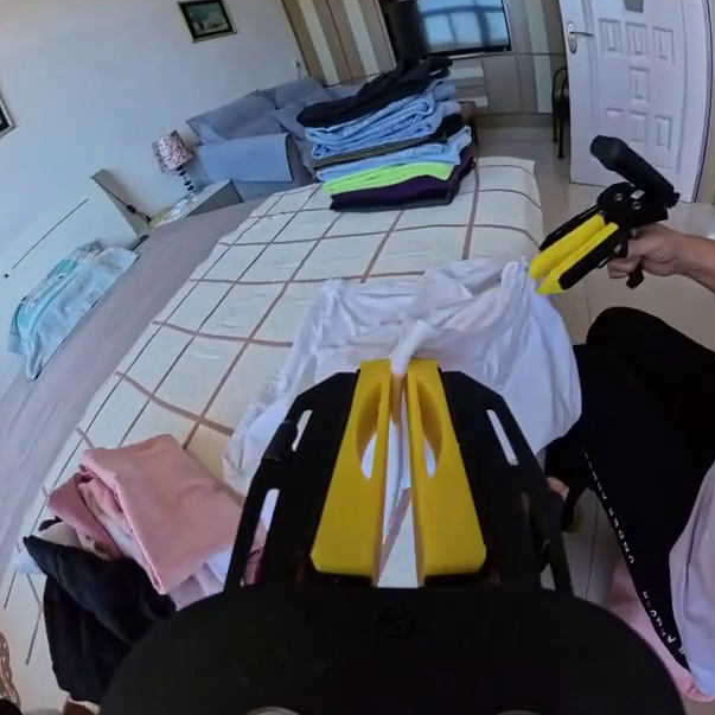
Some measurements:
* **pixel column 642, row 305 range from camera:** 1.028 meters.
